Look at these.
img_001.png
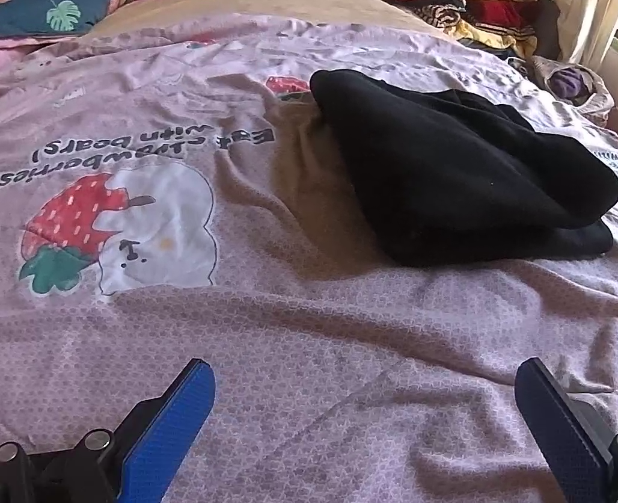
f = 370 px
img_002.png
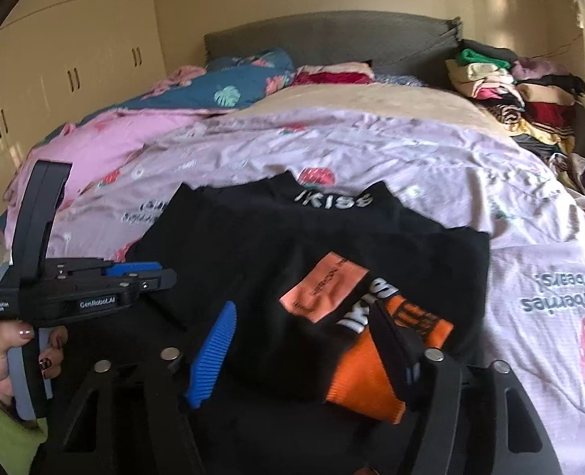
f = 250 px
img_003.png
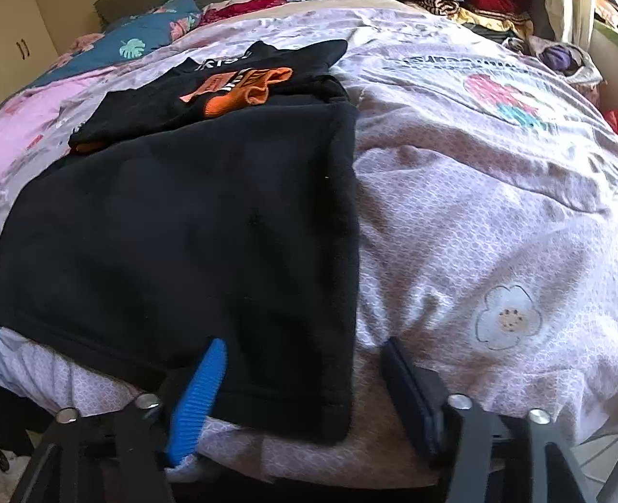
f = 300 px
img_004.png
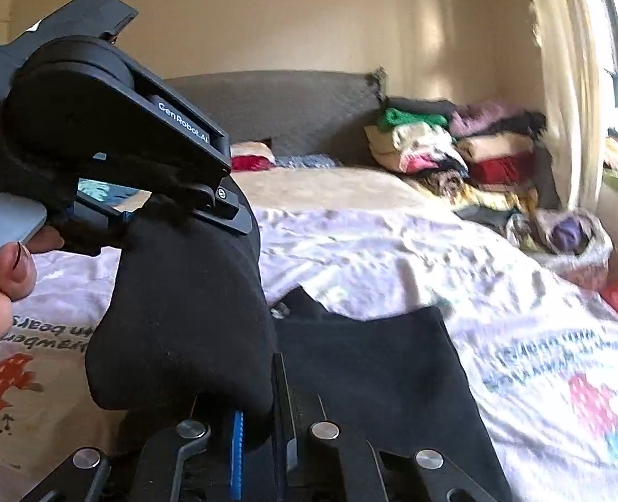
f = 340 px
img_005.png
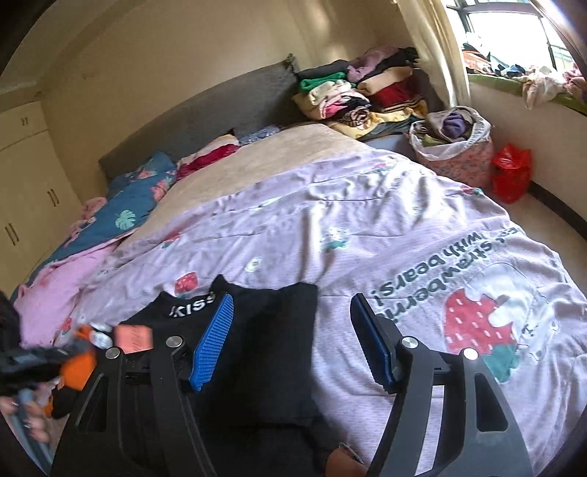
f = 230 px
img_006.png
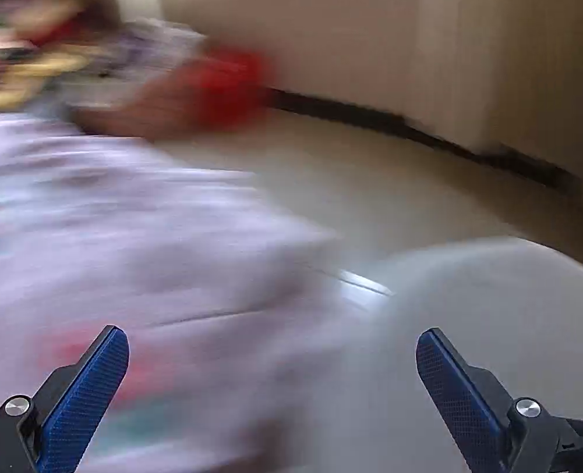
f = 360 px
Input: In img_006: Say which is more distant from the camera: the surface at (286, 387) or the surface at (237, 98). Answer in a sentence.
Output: Given the surface at (286, 387) and the surface at (237, 98), the farther one from the lens is the surface at (237, 98).
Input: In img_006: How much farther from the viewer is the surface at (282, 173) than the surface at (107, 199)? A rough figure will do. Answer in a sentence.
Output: The camera's distance to the surface at (282, 173) is greater than its distance to the surface at (107, 199) by 36 in.
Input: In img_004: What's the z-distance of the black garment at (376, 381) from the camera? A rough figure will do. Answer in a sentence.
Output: The camera sees the black garment at (376, 381) at a depth of 10 in.
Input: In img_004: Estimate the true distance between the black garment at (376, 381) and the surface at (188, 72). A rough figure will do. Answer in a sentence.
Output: Taking depth into account, the black garment at (376, 381) and the surface at (188, 72) are 92 in apart.
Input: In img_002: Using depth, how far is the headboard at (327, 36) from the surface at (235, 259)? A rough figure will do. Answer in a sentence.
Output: The surface at (235, 259) lies at a distance from the headboard at (327, 36) of about 78 in.
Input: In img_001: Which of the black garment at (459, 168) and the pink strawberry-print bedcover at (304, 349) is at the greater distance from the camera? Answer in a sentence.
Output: Comparing the pink strawberry-print bedcover at (304, 349) and the black garment at (459, 168), the more distant object is the black garment.
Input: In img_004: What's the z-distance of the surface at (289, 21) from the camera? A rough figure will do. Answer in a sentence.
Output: Along the camera's viewing axis, the surface at (289, 21) is 76 in out.
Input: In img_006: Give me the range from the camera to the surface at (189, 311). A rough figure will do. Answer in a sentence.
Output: The surface at (189, 311) appears at a camera distance of 7 in.
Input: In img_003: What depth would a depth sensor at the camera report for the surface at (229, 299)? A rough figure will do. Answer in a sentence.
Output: The distance between the lens and the surface at (229, 299) is 5 in.
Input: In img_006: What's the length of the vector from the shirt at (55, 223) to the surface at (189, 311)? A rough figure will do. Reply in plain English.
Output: Straight-line distance, the shirt at (55, 223) to the surface at (189, 311): 5 in.
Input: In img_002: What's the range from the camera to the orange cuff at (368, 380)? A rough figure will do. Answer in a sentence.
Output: The camera depth at the orange cuff at (368, 380) is 5 in.
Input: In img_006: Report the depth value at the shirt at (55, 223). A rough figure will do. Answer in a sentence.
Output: The shirt at (55, 223) appears at a camera distance of 8 in.
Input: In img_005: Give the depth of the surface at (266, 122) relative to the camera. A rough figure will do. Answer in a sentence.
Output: Along the camera's viewing axis, the surface at (266, 122) is 67 in out.
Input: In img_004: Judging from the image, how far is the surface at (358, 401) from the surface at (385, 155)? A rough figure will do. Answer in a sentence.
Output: The surface at (358, 401) and the surface at (385, 155) are 66 in apart.
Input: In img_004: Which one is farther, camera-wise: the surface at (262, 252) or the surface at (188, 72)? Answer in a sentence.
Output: Of the pair the surface at (262, 252) and the surface at (188, 72), the one farther out is the surface at (188, 72).
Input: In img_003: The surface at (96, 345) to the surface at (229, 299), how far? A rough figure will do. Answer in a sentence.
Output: The surface at (96, 345) and the surface at (229, 299) are 4 in apart.
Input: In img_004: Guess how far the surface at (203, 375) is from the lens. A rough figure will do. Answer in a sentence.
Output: The surface at (203, 375) sits 4 in from the camera.
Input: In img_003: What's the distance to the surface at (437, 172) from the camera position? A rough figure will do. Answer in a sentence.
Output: By my estimate, the surface at (437, 172) is 6 in from the camera.
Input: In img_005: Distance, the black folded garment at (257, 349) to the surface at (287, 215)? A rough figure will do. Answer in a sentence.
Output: The vector from the black folded garment at (257, 349) to the surface at (287, 215) has a length of 12 in.
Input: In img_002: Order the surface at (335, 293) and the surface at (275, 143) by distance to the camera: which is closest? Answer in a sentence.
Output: In the comparison between the surface at (335, 293) and the surface at (275, 143), the closer to the camera is the surface at (335, 293).
